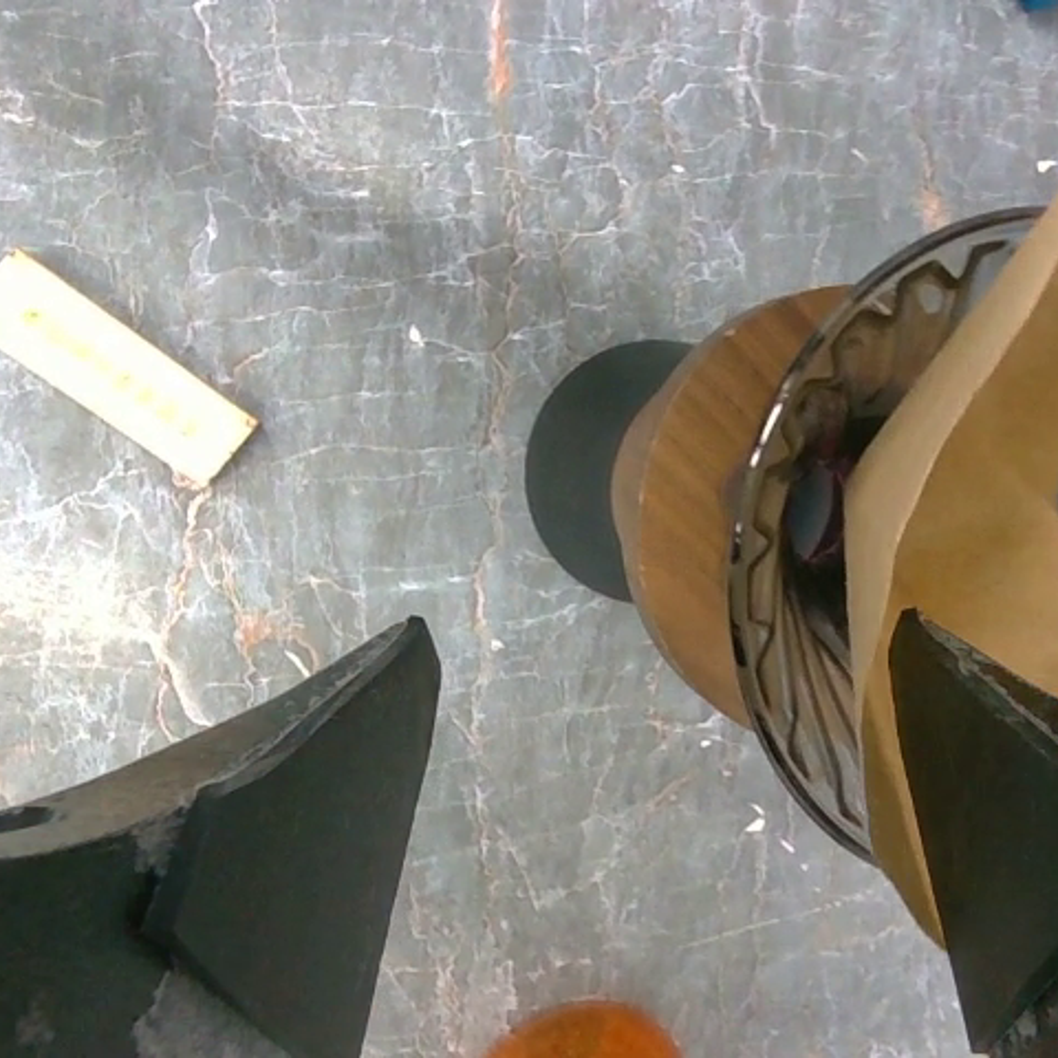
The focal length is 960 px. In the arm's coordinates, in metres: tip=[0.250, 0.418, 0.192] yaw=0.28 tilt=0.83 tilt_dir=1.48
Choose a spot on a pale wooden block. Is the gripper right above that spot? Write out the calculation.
Pale wooden block: at (106, 364)
Where the gripper would land: (461, 517)
Gap right in the picture: about -0.099 m
Gap up in the picture: about 0.047 m
Picture right, in the arm's axes = (cos(yaw), sin(yaw)) = (cos(0.28), sin(0.28)) = (0.961, 0.276)
Picture up, in the arm's axes = (-sin(yaw), cos(yaw)) = (-0.276, 0.961)
Move = gap right * picture right + gap up * picture up = -0.099 * (0.961, 0.276) + 0.047 * (-0.276, 0.961) = (-0.108, 0.018) m
Goal = tip + move = (0.250, 0.418) + (-0.108, 0.018) = (0.142, 0.436) m
Distance to move = sqrt((-0.108)^2 + 0.018^2) = 0.109 m
Lined up (within 0.02 m)? 0.109 >= 0.02, so no
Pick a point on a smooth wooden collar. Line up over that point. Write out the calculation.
Smooth wooden collar: at (691, 530)
Where the gripper would land: (461, 517)
Gap right in the picture: about 0.021 m
Gap up in the picture: about 0.012 m
Picture right, in the arm's axes = (cos(yaw), sin(yaw)) = (cos(0.28), sin(0.28)) = (0.961, 0.276)
Picture up, in the arm's axes = (-sin(yaw), cos(yaw)) = (-0.276, 0.961)
Move = gap right * picture right + gap up * picture up = 0.021 * (0.961, 0.276) + 0.012 * (-0.276, 0.961) = (0.017, 0.017) m
Goal = tip + move = (0.250, 0.418) + (0.017, 0.017) = (0.267, 0.435) m
Distance to move = sqrt(0.017^2 + 0.017^2) = 0.024 m
Lined up before the move (within 0.02 m)? 0.024 >= 0.02, so no
